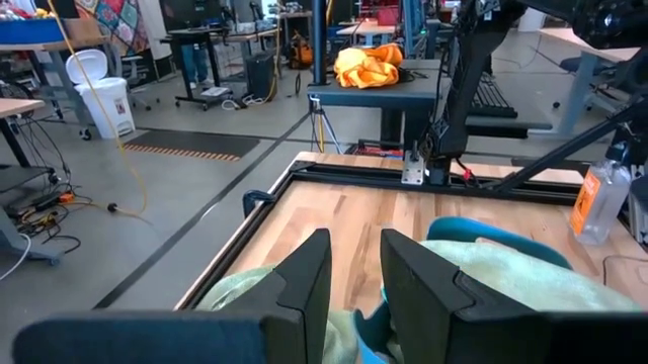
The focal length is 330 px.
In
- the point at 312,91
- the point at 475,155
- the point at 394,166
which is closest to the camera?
the point at 394,166

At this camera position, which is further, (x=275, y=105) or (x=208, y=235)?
(x=275, y=105)

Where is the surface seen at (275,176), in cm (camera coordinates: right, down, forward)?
(-44.0, -7.8, 283.7)

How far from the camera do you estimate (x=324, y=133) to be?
4.612 ft

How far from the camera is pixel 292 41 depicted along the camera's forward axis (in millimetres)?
5781

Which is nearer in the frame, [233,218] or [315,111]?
[315,111]

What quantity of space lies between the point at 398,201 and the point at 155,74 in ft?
18.546

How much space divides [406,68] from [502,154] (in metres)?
1.973

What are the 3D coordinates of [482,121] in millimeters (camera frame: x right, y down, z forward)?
(497, -204, 1044)

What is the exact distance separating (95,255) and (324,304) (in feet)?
8.154

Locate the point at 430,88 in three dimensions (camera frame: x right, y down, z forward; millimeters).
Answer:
(348, -326, 1096)

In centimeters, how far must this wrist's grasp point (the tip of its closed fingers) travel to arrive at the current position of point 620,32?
39.8

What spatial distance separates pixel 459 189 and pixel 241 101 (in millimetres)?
4300

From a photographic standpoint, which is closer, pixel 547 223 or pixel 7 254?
pixel 547 223

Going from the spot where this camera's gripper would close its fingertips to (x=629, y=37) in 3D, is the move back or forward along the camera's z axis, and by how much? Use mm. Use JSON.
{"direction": "forward", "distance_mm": 218}

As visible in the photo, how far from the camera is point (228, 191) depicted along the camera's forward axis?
8.693ft

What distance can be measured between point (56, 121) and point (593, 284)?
5.834 metres

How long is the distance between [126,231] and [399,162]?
210.3 centimetres

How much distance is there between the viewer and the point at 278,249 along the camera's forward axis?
25.28 inches

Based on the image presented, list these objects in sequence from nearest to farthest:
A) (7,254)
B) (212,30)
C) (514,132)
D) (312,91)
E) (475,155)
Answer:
(514,132) < (312,91) < (7,254) < (475,155) < (212,30)

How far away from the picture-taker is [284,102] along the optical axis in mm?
4743

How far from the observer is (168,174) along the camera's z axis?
2.969 metres

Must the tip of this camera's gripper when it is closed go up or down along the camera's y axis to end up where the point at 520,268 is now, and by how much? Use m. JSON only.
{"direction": "down", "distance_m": 0.082}

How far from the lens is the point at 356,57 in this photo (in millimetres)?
1124

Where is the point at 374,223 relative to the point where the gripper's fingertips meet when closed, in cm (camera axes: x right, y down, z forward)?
(9.0, 6.3, 59.0)

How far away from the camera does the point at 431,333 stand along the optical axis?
0.067 meters

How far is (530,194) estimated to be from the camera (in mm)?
737
